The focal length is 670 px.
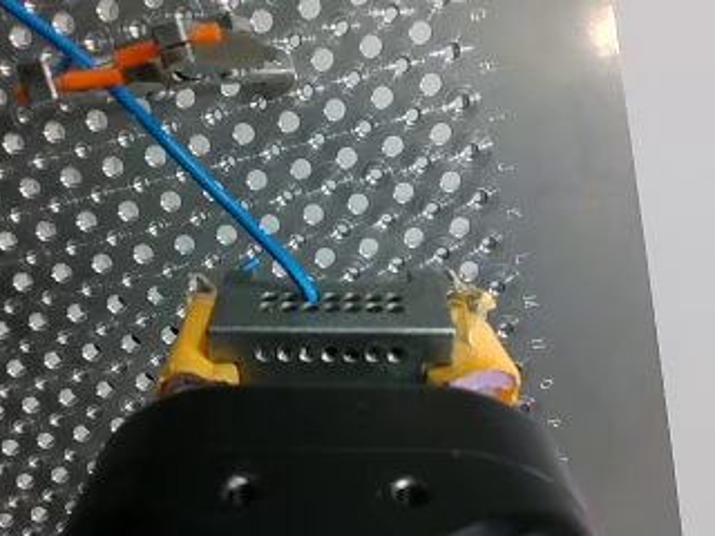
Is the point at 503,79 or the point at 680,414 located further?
the point at 680,414

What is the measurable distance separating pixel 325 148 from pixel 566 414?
16.4 cm

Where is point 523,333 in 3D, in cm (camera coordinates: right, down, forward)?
(7.4, 2.9, 30.2)

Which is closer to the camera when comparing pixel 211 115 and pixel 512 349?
pixel 211 115

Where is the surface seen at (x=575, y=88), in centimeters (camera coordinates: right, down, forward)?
(8.7, -7.2, 27.3)

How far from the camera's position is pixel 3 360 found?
1.050ft

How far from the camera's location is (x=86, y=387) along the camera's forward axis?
322mm

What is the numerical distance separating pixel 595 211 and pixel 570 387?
81 mm

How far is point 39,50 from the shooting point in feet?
0.916

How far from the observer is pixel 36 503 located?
0.342 m

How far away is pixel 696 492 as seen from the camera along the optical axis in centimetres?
32.9

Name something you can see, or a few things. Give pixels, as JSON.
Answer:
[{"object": "connector", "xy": [331, 324]}, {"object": "blue cable", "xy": [193, 168]}, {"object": "metal clip", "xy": [159, 68]}]

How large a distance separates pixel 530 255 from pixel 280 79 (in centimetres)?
13.0

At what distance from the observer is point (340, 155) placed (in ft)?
0.931

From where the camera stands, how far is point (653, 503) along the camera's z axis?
0.323 m

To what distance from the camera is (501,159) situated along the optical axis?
282 millimetres

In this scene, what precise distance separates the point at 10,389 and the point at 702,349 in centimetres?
33.0

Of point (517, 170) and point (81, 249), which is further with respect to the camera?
point (81, 249)
